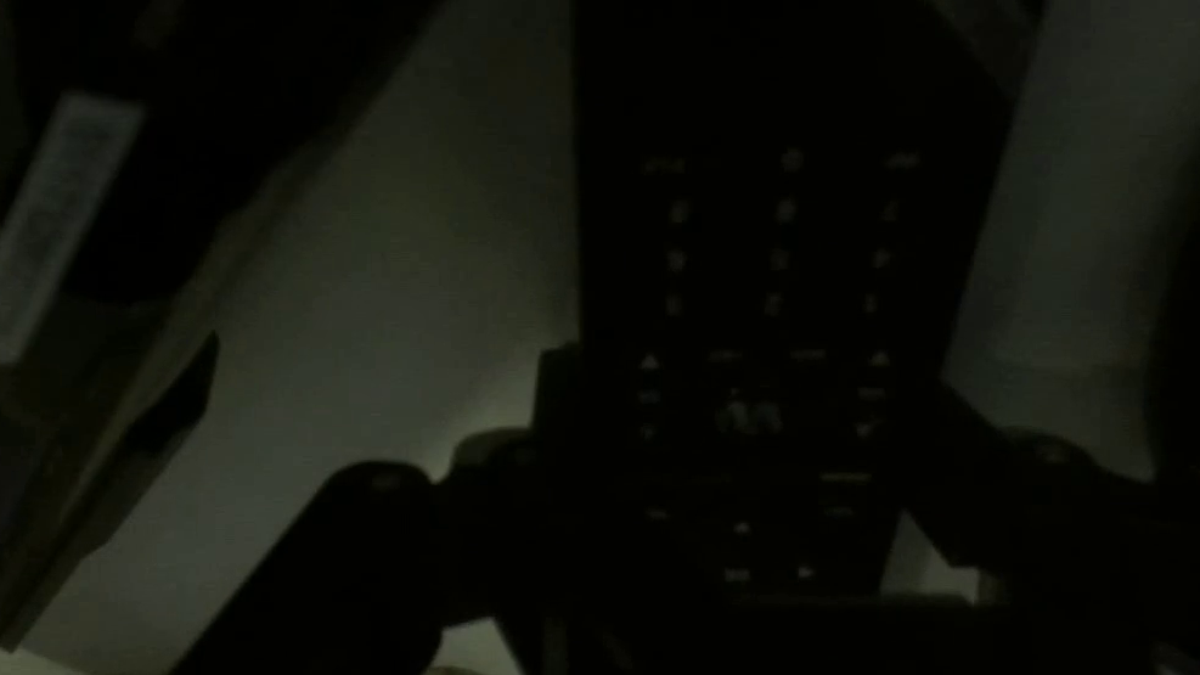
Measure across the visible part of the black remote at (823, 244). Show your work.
Actual size ≈ 5.5 cm
Edges: (581, 237), (973, 249)
Size in pixels = sqrt((973 - 581)^2 + (249 - 237)^2) = 392 px
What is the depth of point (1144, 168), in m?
0.129
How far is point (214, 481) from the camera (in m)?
0.182
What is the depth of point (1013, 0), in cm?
10.7
